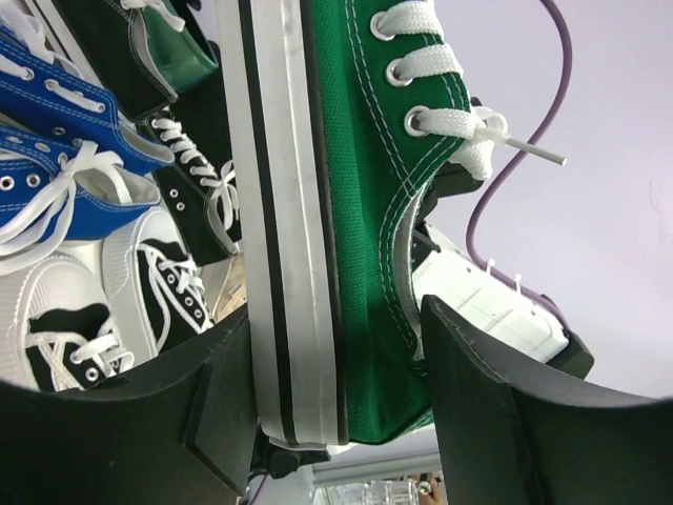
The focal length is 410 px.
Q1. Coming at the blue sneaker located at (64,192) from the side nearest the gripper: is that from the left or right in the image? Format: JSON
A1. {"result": "right"}

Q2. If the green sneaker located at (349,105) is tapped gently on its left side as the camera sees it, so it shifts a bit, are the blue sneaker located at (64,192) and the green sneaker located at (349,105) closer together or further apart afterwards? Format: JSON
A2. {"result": "further apart"}

